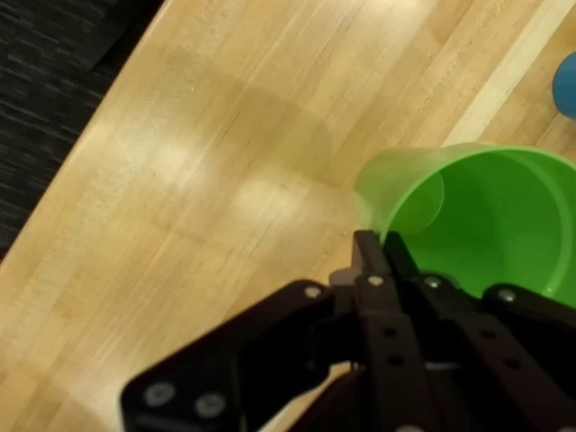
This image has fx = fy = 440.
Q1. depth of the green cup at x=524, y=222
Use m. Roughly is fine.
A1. 0.21

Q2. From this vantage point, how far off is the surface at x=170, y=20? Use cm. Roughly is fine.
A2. 35

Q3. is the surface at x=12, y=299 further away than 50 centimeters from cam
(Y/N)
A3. N.

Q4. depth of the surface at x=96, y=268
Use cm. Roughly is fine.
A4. 38

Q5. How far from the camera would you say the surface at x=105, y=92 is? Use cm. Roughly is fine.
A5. 122

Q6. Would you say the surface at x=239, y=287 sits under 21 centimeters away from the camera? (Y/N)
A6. N.

